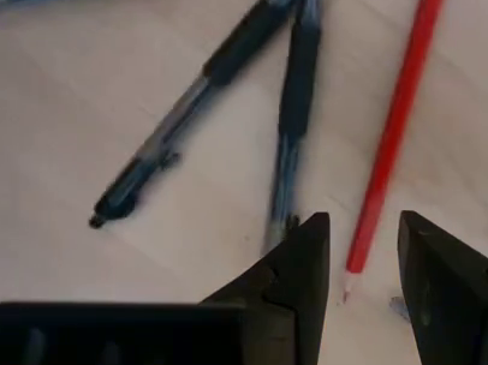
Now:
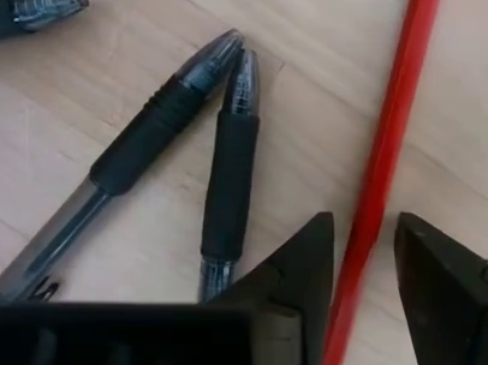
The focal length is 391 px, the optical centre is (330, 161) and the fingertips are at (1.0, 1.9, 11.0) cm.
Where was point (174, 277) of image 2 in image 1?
[258, 152]
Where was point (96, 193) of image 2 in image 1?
[207, 85]
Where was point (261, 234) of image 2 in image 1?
[321, 118]
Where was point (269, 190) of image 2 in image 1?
[328, 84]
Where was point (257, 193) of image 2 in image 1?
[319, 86]
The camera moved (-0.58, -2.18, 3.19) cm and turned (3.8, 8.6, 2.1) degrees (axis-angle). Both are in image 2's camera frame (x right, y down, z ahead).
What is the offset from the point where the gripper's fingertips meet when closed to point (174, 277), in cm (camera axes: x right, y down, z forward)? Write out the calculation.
Match in image 1: (258, 152)
Lens distortion: small
Without the rotation = (258, 152) rotated by (-3.8, -8.6, -2.1) degrees = (195, 182)
Parallax in y = 182 - 277 = -95 px
Pixels from centre = 182 - 161 = 21 px
Depth = (focal length * move down - pixels from centre * move ahead) / parallax = (391 * (-2.18) - 21 * 3.19) / (-95) = (-852.38 - 66.99) / (-95) = -919.37 / (-95) = 9.7 cm
Right of the camera = (x - centre x) * depth / focal length = (174 - 330) * 9.7 / 391 = -3.9 cm
Down from the camera = (y - centre y) * depth / focal length = (277 - 161) * 9.7 / 391 = 2.9 cm
Offset = (right, down, depth) - fingertips = (-3.9, 2.9, 9.7) - (1.0, 1.9, 11.0) = (-4.9, 1.0, -1.3) cm
Would closing now pinch that exact spot? maybe
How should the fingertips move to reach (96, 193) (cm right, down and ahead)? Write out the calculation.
Match in image 1: (207, 85)
Lens distortion: small
Without the rotation = (207, 85) rotated by (-3.8, -8.6, -2.1) degrees = (138, 114)
Parallax in y = 114 - 193 = -79 px
Pixels from centre = 114 - 161 = -47 px
Depth = (focal length * move down - pixels from centre * move ahead) / parallax = (391 * (-2.18) - (-47) * 3.19) / (-79) = (-852.38 - (-149.93)) / (-79) = -702.45 / (-79) = 8.9 cm
Right of the camera = (x - centre x) * depth / focal length = (96 - 330) * 8.9 / 391 = -5.3 cm
Down from the camera = (y - centre y) * depth / focal length = (193 - 161) * 8.9 / 391 = 0.7 cm
Offset = (right, down, depth) - fingertips = (-5.3, 0.7, 8.9) - (1.0, 1.9, 11.0) = (-6.3, -1.2, -2.1) cm
Would closing now pinch that exact spot? no
